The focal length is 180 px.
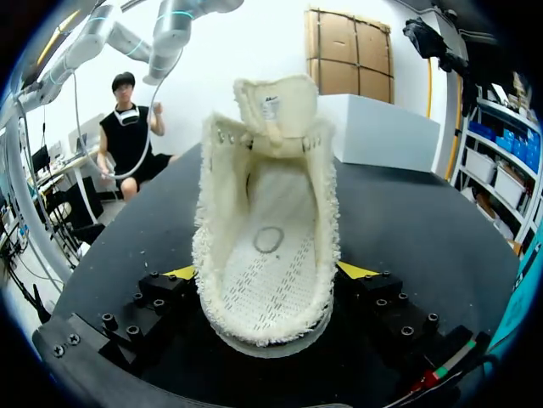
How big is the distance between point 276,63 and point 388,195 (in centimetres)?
144.9

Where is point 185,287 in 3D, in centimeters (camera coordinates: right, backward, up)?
(-4.2, -7.3, -4.2)

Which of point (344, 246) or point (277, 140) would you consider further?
point (277, 140)

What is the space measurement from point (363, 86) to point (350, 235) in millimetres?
1533

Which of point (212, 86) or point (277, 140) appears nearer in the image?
point (277, 140)

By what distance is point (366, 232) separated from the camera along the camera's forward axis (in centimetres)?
16.2

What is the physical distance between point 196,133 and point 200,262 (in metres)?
1.650

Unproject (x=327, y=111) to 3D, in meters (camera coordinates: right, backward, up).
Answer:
(0.143, -0.404, 0.230)

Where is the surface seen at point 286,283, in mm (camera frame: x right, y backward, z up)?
(9, -105, -51)

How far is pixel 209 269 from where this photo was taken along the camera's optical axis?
0.240ft

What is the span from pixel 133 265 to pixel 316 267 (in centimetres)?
15.4

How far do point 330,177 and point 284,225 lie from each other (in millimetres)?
73

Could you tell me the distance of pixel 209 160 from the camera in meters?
0.105

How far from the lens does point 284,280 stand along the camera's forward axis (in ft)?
0.350

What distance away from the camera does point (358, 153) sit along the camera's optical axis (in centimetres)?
33.3

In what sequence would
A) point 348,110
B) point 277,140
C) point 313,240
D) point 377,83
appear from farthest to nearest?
point 377,83 > point 348,110 > point 277,140 > point 313,240

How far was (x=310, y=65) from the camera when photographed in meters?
1.081

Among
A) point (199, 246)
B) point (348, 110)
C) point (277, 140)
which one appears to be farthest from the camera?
point (348, 110)

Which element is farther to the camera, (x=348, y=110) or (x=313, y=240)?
(x=348, y=110)

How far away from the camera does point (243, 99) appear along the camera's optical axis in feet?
0.498

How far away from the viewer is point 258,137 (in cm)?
17.4

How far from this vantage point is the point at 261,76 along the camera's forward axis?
1.206 m

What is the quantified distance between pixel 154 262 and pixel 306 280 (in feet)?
0.407
